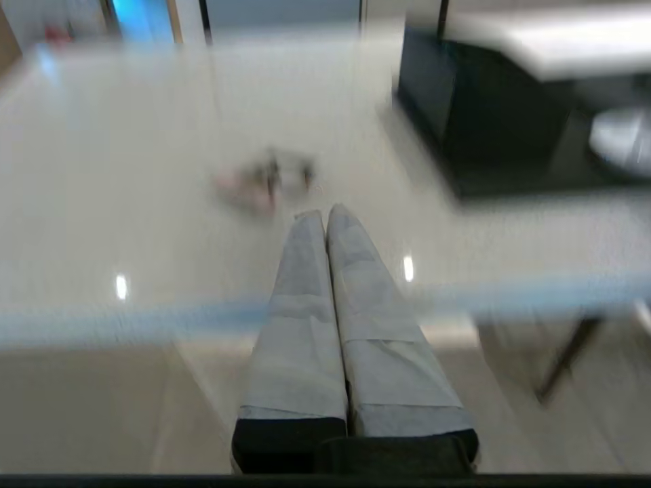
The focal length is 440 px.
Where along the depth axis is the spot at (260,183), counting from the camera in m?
roughly 0.405 metres
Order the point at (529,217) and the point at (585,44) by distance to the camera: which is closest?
the point at (529,217)
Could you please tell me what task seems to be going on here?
The gripper seems to be moving toward a small item on the counter, perhaps to pick it up.
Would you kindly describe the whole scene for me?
A gripper with two pale grey fingers points over a glossy, light-coloured counter. A small, blurry pinkish and dark item lies ahead of it, and a black box-like object stands to the right with something white and round beside it. The floor below is tiled, and the view is blurred.
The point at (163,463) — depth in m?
roughly 1.053 metres
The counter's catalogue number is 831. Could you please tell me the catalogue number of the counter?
831
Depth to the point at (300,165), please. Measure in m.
roughly 0.451 metres
